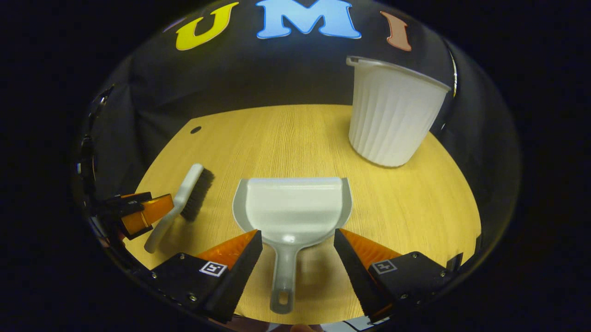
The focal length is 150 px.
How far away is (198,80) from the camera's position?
388mm

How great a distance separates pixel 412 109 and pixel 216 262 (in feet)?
1.11

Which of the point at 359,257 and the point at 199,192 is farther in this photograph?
the point at 199,192

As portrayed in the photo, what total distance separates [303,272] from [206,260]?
187mm

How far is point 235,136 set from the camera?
18.25 inches

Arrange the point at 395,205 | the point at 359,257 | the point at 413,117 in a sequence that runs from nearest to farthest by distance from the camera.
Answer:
the point at 359,257 < the point at 413,117 < the point at 395,205

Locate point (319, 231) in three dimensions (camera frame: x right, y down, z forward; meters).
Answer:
(0.041, 0.124, 0.237)

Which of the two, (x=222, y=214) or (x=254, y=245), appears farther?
(x=222, y=214)

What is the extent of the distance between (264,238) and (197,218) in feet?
0.58

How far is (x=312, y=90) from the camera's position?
19.09 inches

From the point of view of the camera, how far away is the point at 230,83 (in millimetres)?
436

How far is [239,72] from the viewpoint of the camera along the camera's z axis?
0.40 m

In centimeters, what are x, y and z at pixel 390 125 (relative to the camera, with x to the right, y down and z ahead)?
(17.5, -9.4, 22.2)

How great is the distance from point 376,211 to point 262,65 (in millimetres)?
592

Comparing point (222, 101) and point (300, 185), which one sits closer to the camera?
point (300, 185)

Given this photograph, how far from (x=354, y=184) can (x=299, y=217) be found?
0.474 feet

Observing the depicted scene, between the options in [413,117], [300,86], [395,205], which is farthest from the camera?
[300,86]

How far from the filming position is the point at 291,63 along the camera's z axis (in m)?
0.38

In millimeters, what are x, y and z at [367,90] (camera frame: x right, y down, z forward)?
(127, -161, 207)

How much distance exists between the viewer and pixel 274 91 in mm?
487

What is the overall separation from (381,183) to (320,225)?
0.584 feet

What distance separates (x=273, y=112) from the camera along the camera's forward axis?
53.8 centimetres

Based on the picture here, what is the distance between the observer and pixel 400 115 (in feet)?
0.64
